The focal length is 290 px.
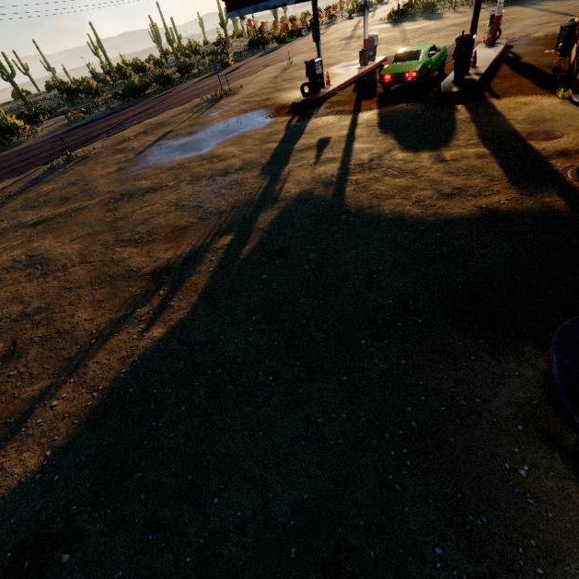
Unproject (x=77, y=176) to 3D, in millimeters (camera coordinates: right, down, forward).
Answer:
(-9722, -5213, 13551)

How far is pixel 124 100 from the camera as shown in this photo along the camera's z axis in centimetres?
2823

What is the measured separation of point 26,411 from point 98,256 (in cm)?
434

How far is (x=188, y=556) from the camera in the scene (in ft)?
10.1

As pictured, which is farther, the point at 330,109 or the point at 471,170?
the point at 330,109

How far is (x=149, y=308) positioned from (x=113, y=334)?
2.60ft

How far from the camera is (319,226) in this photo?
6981mm

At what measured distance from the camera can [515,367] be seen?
3691 millimetres

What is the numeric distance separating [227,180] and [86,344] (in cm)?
661

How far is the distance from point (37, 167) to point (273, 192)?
1537cm

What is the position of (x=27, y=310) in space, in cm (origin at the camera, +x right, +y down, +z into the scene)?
(-601, 48, 679)

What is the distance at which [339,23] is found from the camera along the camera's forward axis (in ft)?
166

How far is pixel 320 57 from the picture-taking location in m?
15.4

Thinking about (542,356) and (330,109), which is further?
(330,109)

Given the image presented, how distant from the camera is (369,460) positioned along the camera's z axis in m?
3.34

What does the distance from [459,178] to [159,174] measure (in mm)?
10628

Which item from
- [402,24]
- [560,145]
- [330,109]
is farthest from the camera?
[402,24]

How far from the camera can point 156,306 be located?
6098 mm

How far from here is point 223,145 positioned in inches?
509

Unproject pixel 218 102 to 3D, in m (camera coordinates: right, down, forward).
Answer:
(-4.77, -12.62, 19.81)

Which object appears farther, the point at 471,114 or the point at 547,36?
the point at 547,36

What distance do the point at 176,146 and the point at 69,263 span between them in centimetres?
879

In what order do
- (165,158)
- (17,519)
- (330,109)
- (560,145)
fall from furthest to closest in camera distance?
1. (330,109)
2. (165,158)
3. (560,145)
4. (17,519)
